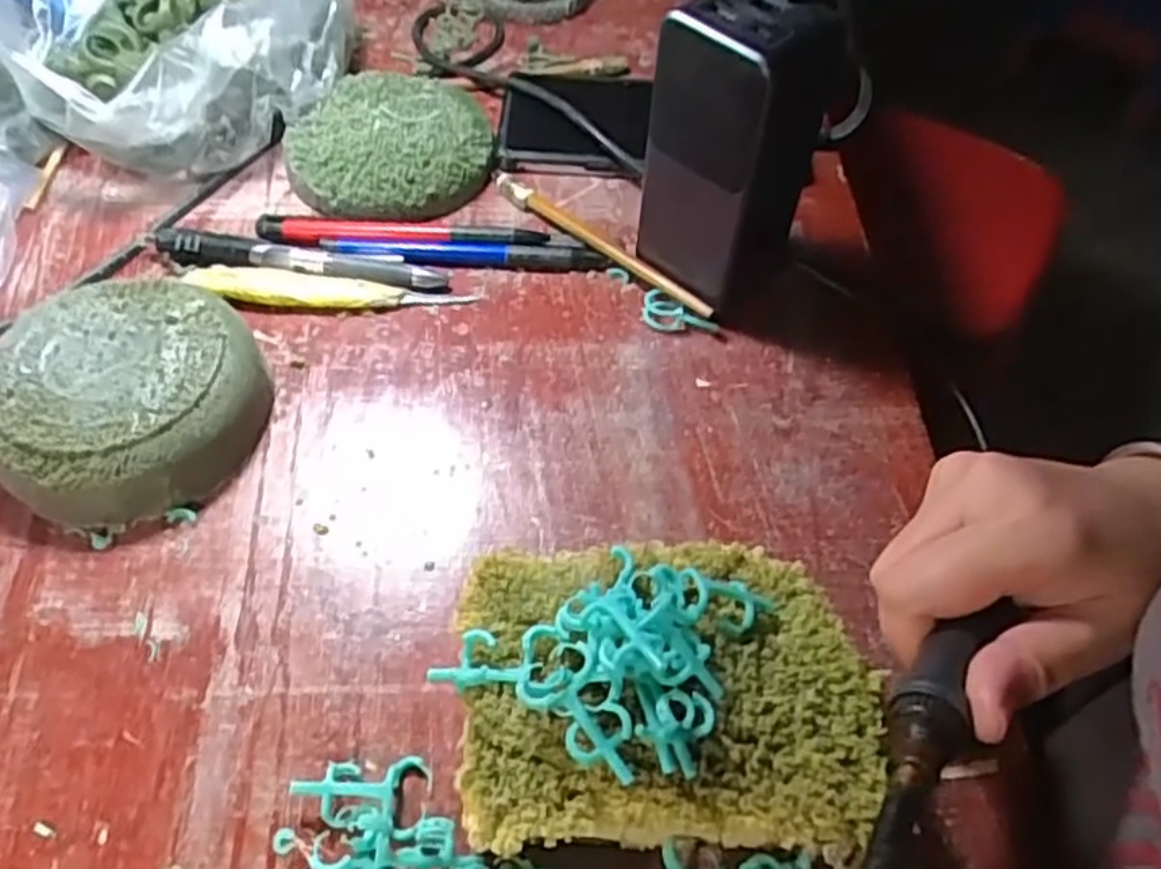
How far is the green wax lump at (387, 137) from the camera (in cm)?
45.2
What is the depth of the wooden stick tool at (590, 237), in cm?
42.1
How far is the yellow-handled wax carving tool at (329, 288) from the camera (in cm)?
40.1
